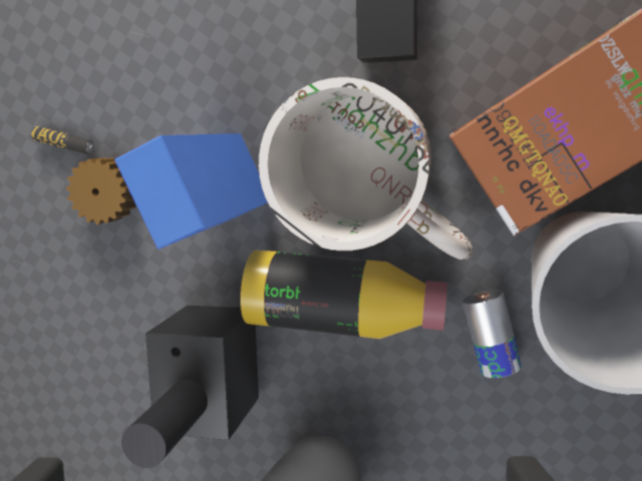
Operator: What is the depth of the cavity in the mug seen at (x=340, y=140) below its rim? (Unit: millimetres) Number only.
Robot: 73
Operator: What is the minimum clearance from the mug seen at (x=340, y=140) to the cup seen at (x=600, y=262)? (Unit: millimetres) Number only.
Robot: 33
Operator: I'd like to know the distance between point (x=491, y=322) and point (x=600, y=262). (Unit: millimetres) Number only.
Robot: 78
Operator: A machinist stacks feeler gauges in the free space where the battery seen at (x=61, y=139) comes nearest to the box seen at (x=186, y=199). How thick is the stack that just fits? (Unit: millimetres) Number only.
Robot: 83
